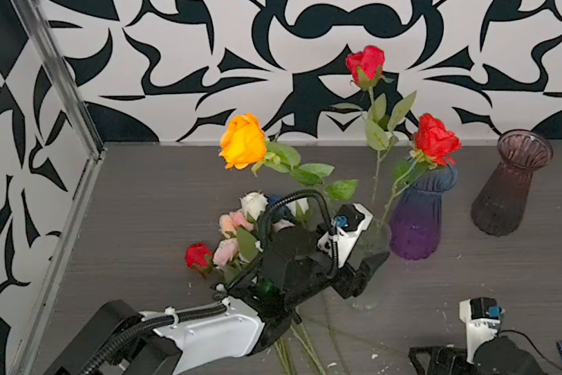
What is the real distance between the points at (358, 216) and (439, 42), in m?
0.535
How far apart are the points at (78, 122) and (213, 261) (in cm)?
49.9
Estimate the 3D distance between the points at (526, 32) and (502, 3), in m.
0.104
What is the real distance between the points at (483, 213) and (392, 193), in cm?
32.3
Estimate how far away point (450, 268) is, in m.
1.038
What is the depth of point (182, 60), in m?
1.120
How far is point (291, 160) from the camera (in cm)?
68.8
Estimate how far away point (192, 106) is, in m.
1.209
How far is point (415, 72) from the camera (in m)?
1.147
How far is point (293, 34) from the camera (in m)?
1.073
